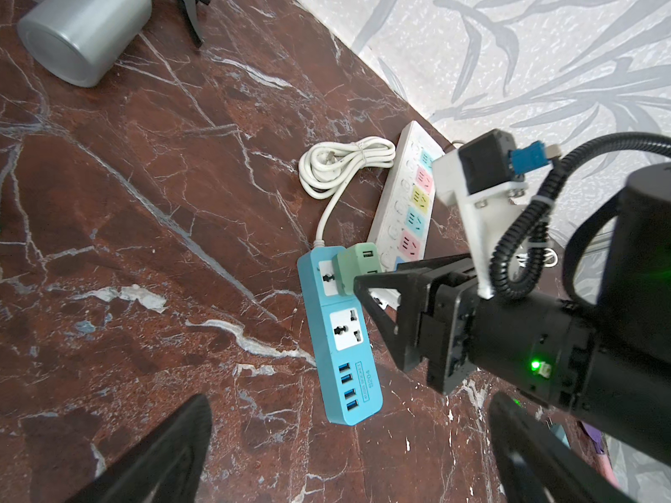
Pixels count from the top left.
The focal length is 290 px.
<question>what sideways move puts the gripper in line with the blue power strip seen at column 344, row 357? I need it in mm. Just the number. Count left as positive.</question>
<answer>3</answer>
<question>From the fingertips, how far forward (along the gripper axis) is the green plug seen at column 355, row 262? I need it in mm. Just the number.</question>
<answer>168</answer>
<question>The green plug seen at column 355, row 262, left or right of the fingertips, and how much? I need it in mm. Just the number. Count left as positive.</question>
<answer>-8</answer>
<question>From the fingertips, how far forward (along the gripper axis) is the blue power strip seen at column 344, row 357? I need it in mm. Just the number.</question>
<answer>139</answer>
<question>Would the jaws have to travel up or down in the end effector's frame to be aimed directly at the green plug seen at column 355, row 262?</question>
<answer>down</answer>
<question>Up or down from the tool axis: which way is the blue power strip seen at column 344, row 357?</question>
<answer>down</answer>
